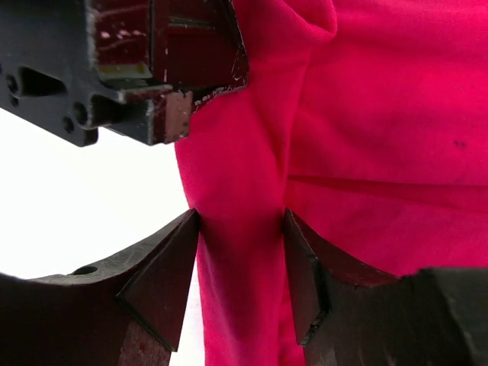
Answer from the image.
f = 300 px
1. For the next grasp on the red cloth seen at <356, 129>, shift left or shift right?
right
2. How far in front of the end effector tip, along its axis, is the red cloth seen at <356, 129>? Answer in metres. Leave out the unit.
0.031
